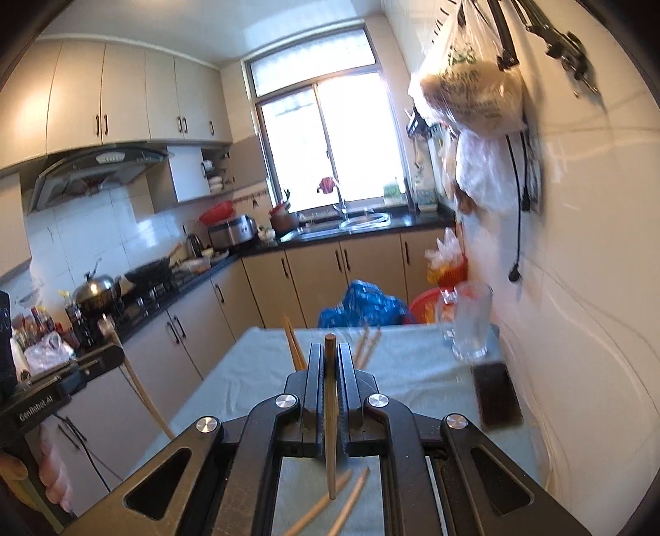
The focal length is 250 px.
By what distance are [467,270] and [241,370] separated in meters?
1.128

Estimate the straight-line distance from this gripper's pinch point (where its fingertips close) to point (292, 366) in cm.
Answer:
48.2

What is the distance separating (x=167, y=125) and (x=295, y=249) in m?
1.249

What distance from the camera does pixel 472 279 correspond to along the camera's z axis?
3.522 ft

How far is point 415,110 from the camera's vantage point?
1.018 metres

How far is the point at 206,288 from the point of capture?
137.5 centimetres

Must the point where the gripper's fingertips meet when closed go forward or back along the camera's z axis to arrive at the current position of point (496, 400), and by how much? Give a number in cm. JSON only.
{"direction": "forward", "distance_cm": 20.6}

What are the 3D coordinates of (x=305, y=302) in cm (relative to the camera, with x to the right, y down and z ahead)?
(-14.1, 12.0, 174.7)

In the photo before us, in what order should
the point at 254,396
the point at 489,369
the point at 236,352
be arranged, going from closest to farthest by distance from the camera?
1. the point at 489,369
2. the point at 254,396
3. the point at 236,352

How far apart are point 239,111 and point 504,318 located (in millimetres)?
2393

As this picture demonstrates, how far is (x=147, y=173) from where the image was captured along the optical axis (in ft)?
4.577

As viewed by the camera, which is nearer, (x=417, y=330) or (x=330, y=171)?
(x=417, y=330)

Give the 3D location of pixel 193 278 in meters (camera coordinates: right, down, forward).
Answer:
(-0.760, -0.033, 1.322)

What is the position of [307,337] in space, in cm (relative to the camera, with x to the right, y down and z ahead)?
(-4.8, 14.4, 67.7)

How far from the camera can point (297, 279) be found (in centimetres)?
168.9

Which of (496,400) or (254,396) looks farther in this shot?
(254,396)

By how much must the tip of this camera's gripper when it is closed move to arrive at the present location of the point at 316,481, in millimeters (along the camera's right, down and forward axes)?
(-15, 261, 169)

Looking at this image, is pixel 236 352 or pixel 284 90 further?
pixel 284 90

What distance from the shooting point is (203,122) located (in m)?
1.510

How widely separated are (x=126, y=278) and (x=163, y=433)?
128.5cm

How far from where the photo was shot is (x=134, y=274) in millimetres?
1158

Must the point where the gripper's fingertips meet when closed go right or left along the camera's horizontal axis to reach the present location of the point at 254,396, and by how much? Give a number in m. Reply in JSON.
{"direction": "left", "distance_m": 0.155}

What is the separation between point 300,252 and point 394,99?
1.389 m

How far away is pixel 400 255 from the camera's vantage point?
1.445 m

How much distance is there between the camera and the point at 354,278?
5.185 ft

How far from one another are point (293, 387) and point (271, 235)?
1.809 m

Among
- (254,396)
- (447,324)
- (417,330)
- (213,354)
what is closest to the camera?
(254,396)
